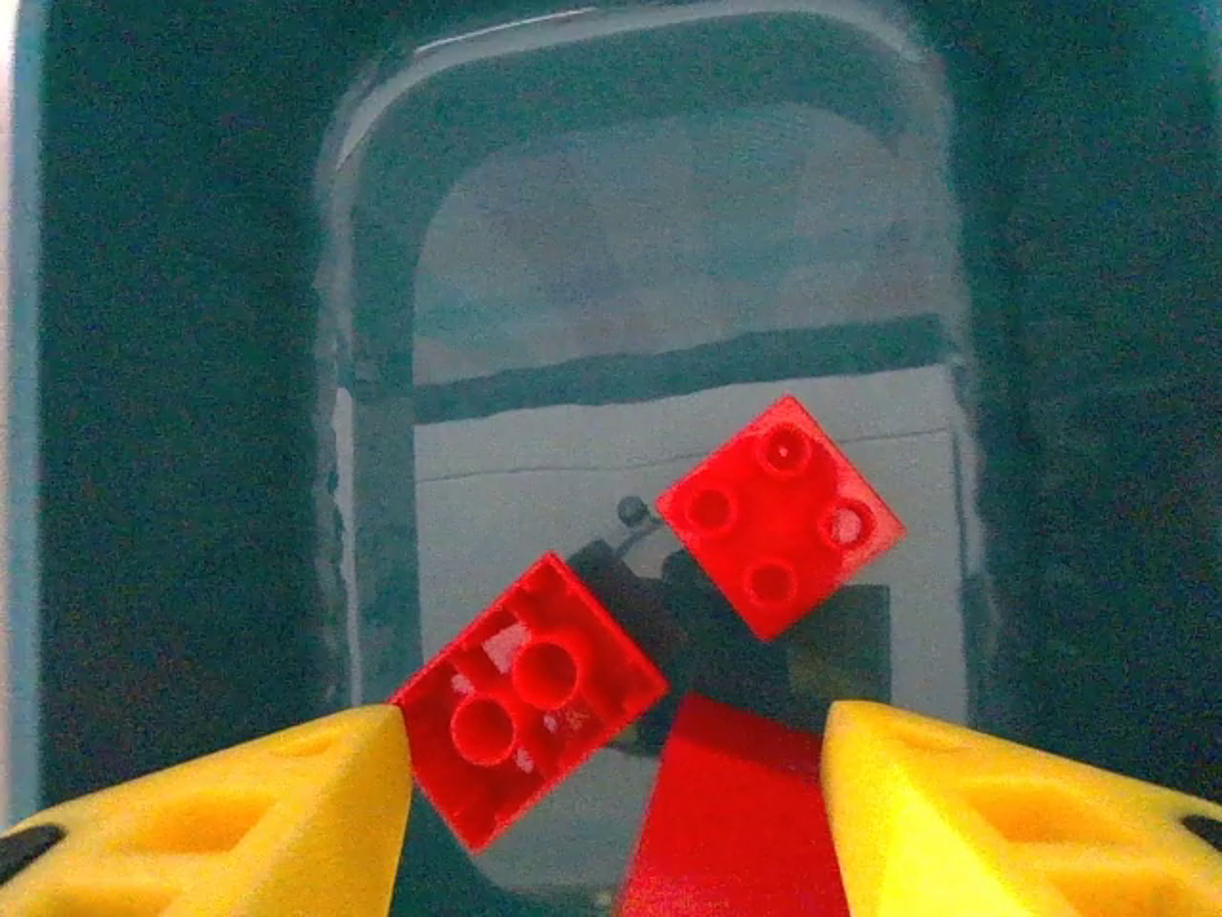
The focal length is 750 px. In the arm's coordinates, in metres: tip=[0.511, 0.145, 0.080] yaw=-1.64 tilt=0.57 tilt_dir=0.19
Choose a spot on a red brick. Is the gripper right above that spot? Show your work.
Red brick: at (734, 810)
Spot straight below the gripper: (651, 680)
Error right in the picture ≈ 0.014 m
Error up in the picture ≈ -0.017 m
Picture right, in the arm's axes = (cos(yaw), sin(yaw)) = (cos(-1.64), sin(-1.64)) = (-0.069, -0.998)
Picture up, in the arm's axes = (-sin(yaw), cos(yaw)) = (0.998, -0.069)
Move = error right × picture right + error up × picture up = 0.014 × (-0.069, -0.998) + (-0.017) × (0.998, -0.069) = (-0.018, -0.013) m
Target = tip + move = (0.511, 0.145) + (-0.018, -0.013) = (0.493, 0.132) m
Distance to move = √((-0.018)² + (-0.013)²) = 0.022 m
Lined up (within 0.02 m)? 0.022 ≥ 0.02, so no
